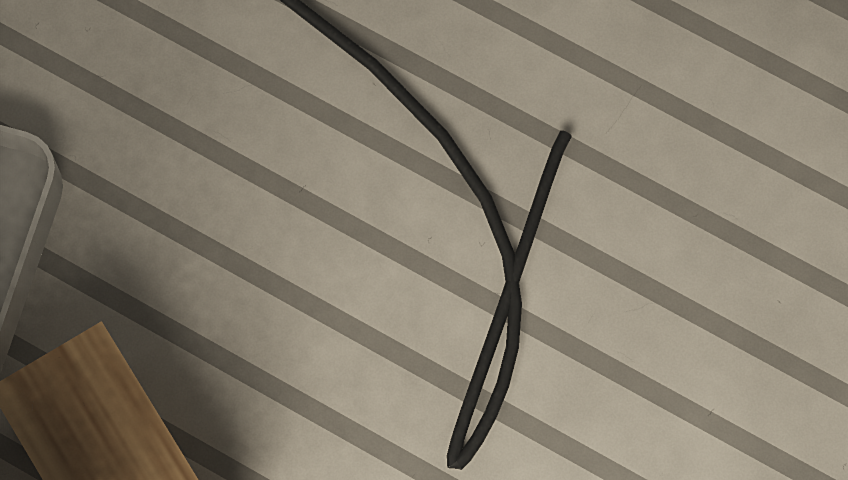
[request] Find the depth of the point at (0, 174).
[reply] 100.4 centimeters or so.
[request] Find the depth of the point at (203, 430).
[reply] 97.6 centimeters or so.
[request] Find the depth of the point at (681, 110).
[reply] 101.5 centimeters or so.
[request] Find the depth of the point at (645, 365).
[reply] 98.4 centimeters or so.
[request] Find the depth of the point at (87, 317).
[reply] 99.0 centimeters or so.
